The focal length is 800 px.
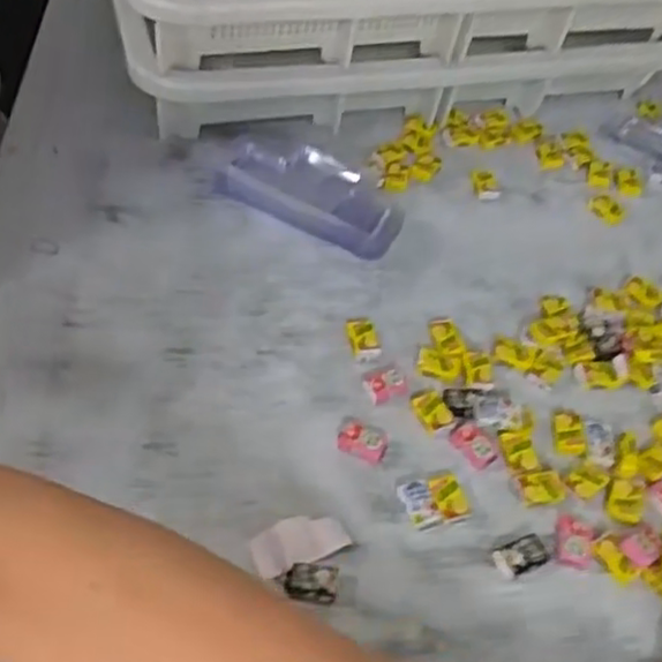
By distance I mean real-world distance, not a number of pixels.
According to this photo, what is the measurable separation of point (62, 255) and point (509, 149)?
371 mm

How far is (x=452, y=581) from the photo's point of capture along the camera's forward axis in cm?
43.6

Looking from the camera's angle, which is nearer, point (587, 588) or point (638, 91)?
point (587, 588)

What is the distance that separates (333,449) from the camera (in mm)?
474

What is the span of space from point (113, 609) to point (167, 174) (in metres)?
0.398

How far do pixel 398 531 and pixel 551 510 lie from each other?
0.090 meters

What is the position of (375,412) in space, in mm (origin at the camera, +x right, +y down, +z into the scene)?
(27, 49, 496)

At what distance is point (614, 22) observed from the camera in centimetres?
67.0

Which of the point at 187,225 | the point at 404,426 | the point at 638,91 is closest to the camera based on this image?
the point at 404,426

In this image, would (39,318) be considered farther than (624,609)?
Yes

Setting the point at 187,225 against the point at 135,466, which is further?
the point at 187,225

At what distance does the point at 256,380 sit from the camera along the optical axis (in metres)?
0.499

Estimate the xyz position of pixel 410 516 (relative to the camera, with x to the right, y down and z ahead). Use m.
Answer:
(0.043, 0.101, 0.450)

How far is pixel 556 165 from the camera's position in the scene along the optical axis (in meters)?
0.664

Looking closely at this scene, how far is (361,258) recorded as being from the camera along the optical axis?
0.570m

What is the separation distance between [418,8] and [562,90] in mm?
180

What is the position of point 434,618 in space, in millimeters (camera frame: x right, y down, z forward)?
(52, 146, 421)

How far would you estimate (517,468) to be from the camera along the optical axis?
1.561 ft

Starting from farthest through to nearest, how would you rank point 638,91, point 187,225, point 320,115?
point 638,91, point 320,115, point 187,225

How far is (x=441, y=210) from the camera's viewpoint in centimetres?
61.8

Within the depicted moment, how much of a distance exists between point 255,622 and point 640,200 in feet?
1.627

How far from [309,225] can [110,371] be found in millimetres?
184

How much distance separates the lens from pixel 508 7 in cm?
61.7
